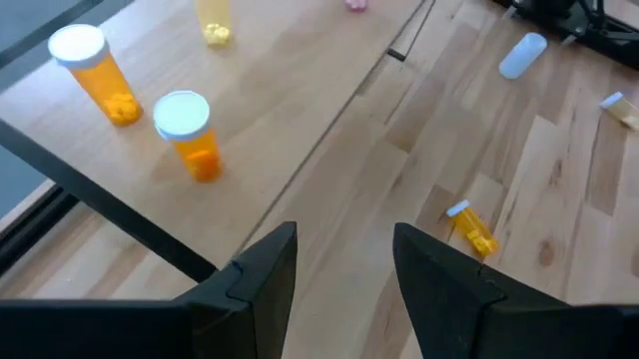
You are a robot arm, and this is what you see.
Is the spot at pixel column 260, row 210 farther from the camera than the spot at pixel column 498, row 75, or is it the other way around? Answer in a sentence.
For the spot at pixel column 260, row 210 versus the spot at pixel column 498, row 75, the deeper object is the spot at pixel column 498, row 75.
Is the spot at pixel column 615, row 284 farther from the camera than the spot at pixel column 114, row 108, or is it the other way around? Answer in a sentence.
For the spot at pixel column 615, row 284 versus the spot at pixel column 114, row 108, the deeper object is the spot at pixel column 615, row 284.
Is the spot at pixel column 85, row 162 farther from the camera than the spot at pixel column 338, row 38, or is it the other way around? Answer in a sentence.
For the spot at pixel column 85, row 162 versus the spot at pixel column 338, row 38, the deeper object is the spot at pixel column 338, row 38.
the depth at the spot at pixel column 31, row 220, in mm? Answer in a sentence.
From the viewpoint of this photo, the spot at pixel column 31, row 220 is 316 millimetres away.
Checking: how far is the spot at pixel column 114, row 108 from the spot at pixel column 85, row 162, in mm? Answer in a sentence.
Between the spot at pixel column 114, row 108 and the spot at pixel column 85, row 162, the distance is 39 millimetres.
